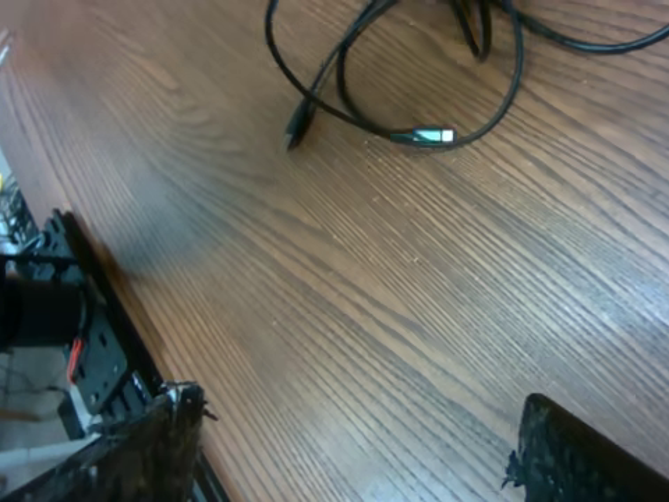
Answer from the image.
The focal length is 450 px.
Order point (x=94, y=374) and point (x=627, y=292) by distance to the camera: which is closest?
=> point (x=627, y=292)
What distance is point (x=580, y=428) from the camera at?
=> 72 mm
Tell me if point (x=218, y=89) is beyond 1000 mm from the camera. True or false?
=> false
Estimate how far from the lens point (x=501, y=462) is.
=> 249 mm
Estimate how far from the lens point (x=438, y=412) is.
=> 274 mm
